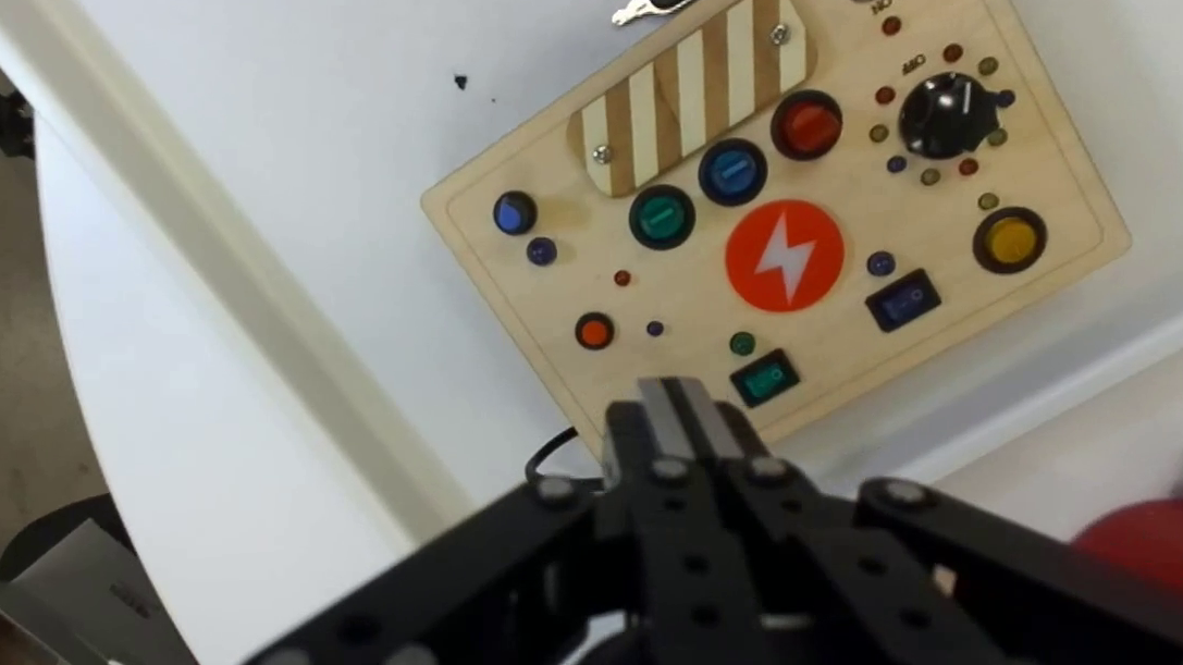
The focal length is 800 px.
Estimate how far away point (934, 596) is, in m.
0.093
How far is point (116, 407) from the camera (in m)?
0.367
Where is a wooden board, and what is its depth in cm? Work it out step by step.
Position in the image: (897, 216)
Edges: (512, 335), (1037, 57)
Span in the image = √((1037 - 512)² + (335 - 57)²) = 594 px
True span ≈ 19.4 cm
Distance = focal length · true span / span in the image = 800 · 19.4 / 594 = 26.1 cm
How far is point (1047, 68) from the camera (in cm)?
28.2
